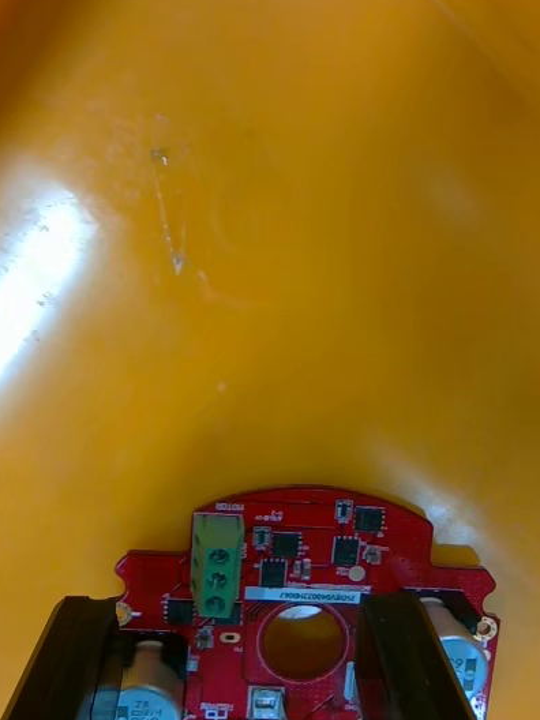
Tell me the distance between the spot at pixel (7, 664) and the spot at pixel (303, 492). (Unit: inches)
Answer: 3.5
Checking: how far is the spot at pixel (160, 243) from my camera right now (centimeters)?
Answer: 10.3
